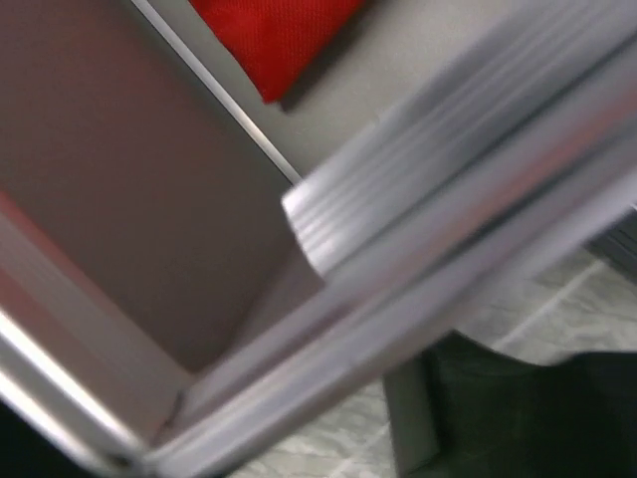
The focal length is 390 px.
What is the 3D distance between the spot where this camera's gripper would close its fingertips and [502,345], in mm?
79

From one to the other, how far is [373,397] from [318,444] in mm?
35

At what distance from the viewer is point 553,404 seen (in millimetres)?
34

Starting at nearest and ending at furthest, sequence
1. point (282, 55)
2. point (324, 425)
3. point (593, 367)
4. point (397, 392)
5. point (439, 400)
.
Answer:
point (593, 367) < point (439, 400) < point (397, 392) < point (282, 55) < point (324, 425)

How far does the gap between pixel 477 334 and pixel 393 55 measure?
108 millimetres

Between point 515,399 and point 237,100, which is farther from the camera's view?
point 237,100

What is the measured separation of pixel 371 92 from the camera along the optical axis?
5.29 inches

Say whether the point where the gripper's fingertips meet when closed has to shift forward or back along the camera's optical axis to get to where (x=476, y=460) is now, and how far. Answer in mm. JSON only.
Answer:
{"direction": "back", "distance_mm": 99}

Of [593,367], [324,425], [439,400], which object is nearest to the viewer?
[593,367]

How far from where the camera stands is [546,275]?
14.5 cm

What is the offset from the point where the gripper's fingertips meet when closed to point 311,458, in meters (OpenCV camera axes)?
(-0.001, 0.081, 0.026)

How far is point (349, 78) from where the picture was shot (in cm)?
13.4

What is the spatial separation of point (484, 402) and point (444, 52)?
0.118m

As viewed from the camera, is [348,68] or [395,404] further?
[348,68]

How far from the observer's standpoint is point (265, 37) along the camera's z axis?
0.408 feet

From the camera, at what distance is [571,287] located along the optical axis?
14.6 cm

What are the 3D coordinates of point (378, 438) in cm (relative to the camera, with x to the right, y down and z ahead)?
(2.3, 8.8, 16.9)

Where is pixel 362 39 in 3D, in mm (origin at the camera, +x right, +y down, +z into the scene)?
(12, -66, 130)

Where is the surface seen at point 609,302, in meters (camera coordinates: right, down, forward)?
(0.107, 0.025, 0.146)

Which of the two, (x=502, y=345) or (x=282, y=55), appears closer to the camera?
(x=282, y=55)

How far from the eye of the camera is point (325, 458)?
0.572 feet

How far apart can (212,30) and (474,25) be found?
85mm

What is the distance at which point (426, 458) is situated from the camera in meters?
0.069

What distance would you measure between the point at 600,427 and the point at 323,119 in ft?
0.404

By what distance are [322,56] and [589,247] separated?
0.117m

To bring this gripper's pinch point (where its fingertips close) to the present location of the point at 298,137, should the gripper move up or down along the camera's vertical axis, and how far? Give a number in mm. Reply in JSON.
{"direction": "up", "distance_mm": 54}

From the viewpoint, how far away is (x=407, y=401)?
75 millimetres
